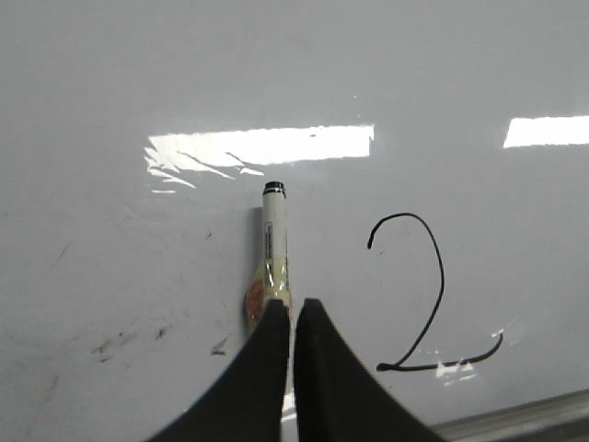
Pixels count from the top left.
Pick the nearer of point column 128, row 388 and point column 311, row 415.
point column 311, row 415
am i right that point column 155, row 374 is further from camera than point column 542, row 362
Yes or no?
No
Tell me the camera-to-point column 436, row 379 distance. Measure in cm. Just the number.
29.5
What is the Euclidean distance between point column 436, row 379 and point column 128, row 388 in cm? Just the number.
18.8
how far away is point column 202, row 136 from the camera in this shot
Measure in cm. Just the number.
31.5
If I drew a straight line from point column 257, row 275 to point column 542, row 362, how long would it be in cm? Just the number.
21.4
